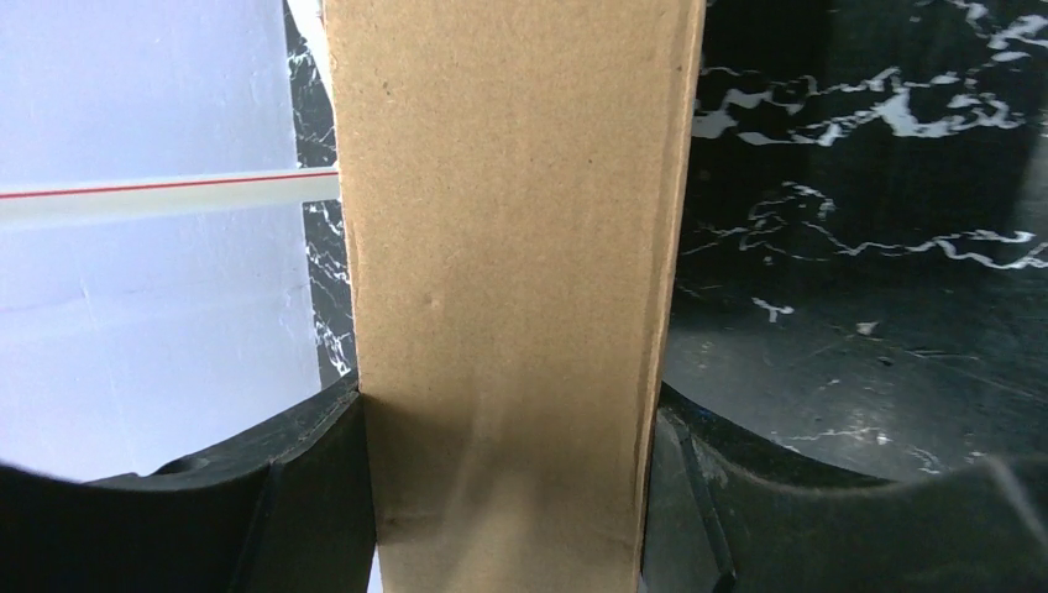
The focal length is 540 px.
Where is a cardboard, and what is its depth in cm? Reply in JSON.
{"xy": [514, 101], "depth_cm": 8.6}
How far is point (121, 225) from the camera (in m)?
0.54
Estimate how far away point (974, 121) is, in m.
0.16
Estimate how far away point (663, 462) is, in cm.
10.1
